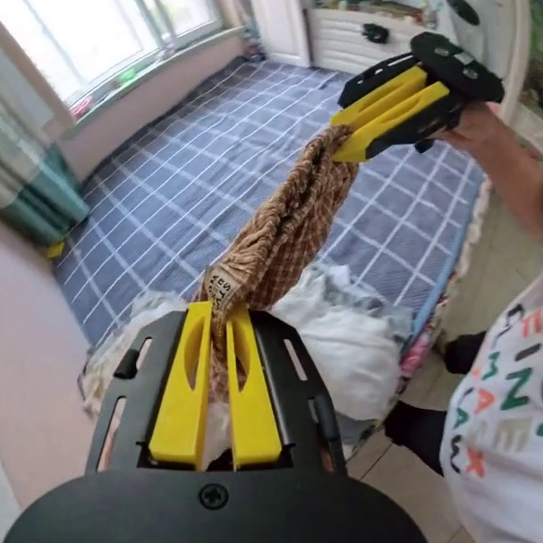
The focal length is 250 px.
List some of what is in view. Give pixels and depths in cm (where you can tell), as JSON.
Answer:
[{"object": "blue checked bed", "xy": [251, 154], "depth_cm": 134.1}, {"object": "pants", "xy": [286, 224]}]

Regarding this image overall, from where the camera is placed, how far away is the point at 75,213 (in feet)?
4.189

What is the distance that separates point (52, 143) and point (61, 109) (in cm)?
24.7

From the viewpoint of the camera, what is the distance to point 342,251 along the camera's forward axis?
1.008 metres

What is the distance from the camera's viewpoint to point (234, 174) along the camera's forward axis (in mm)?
1274

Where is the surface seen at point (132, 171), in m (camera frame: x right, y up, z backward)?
(-0.876, 0.694, -1.429)

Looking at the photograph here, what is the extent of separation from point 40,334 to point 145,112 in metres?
1.781

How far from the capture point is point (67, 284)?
1087mm

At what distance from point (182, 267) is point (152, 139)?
46.61 inches

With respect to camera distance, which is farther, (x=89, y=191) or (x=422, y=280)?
(x=89, y=191)

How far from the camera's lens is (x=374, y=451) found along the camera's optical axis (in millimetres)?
1047

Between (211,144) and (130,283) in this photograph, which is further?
(211,144)

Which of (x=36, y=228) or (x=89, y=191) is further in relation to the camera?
(x=89, y=191)

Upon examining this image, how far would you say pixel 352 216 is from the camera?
1091 millimetres

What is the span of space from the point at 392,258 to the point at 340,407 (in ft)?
2.100

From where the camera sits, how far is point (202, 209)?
118.6 cm

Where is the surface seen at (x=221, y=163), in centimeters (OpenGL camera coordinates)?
(-25.8, 61.3, -133.3)

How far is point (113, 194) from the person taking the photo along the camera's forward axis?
53.35 inches
